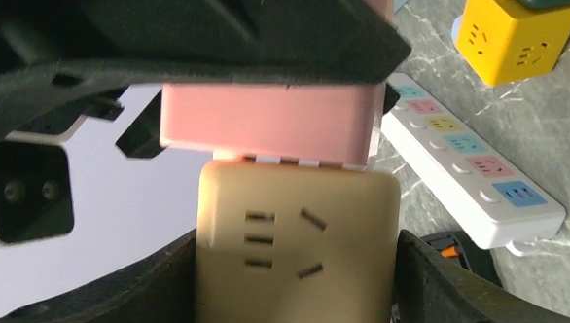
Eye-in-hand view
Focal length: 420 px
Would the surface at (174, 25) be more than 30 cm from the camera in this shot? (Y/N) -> N
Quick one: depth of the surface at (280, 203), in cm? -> I'd estimate 11.2 cm.
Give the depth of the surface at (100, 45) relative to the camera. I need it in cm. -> I'd say 11.2 cm.
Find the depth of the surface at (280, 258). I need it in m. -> About 0.112 m.
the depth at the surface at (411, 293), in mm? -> About 114 mm from the camera.
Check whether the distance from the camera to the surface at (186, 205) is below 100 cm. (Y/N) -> Y
